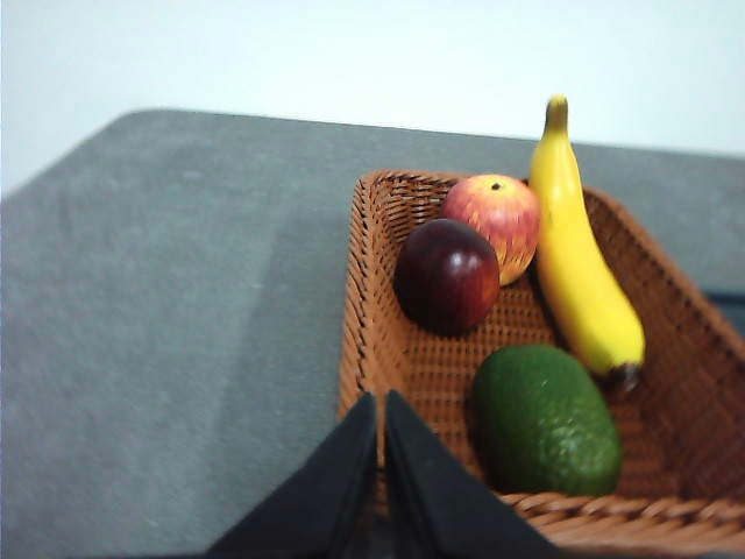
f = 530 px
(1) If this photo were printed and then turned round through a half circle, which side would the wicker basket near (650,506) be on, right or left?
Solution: left
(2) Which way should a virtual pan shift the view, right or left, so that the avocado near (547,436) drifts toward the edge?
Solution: left
